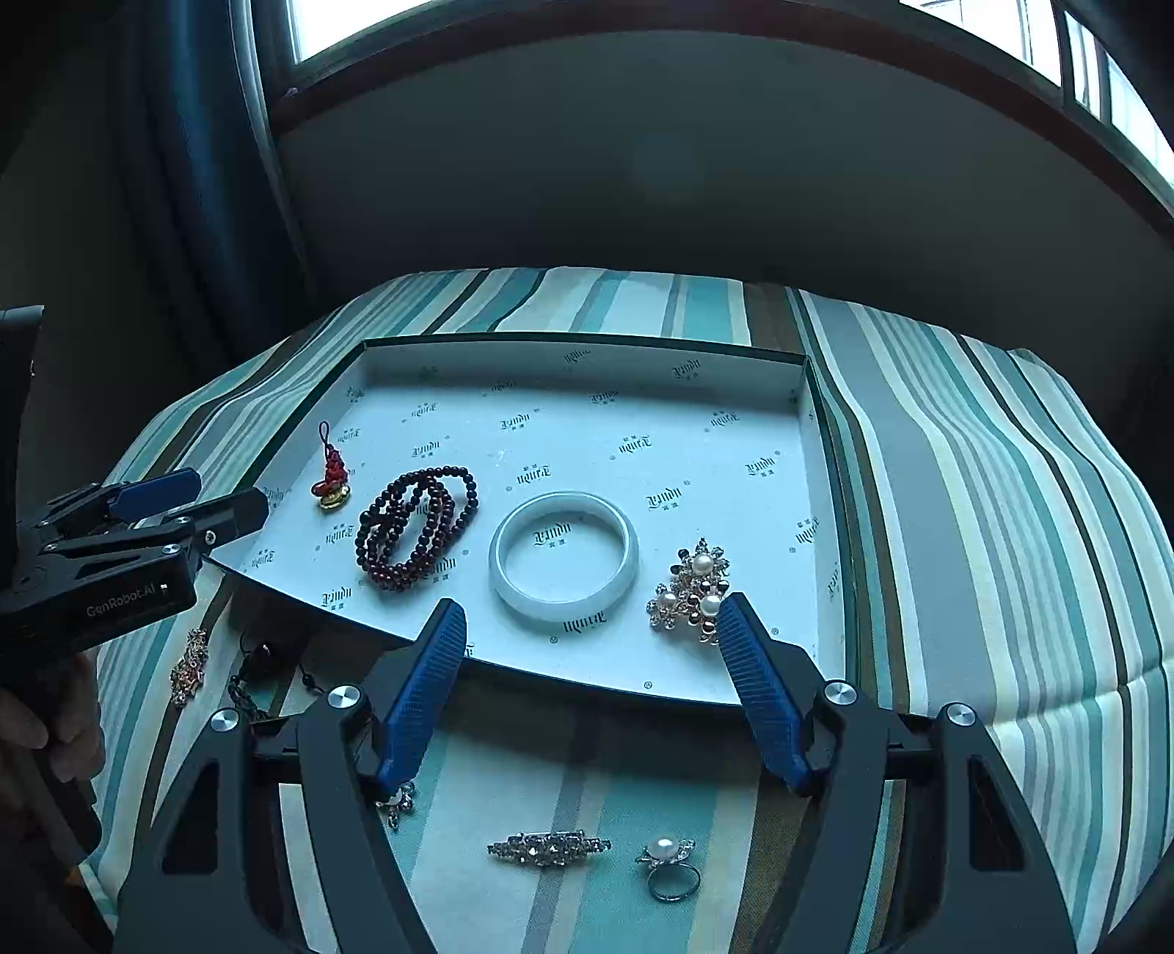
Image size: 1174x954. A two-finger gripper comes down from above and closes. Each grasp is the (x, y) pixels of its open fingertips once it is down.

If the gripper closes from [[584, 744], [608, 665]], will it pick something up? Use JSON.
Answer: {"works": true}

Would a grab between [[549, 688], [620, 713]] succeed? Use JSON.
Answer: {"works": false, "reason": "too_narrow"}

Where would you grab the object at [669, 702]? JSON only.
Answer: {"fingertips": [[589, 733], [603, 673]]}

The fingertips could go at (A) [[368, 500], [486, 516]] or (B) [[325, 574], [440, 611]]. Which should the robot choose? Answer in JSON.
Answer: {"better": "A", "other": "slips"}

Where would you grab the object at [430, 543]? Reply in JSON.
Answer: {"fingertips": [[359, 583], [472, 467]]}

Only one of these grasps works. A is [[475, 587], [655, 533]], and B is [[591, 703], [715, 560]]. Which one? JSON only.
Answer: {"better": "A", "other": "misses"}

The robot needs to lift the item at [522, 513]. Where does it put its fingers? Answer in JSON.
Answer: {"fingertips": [[473, 580], [657, 534]]}

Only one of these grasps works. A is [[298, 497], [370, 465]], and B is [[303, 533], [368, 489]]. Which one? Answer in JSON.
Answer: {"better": "A", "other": "slips"}

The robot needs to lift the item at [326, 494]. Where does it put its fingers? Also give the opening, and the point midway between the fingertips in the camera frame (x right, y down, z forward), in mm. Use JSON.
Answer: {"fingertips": [[303, 494], [360, 463]], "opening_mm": 45, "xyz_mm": [-168, -8, 256]}

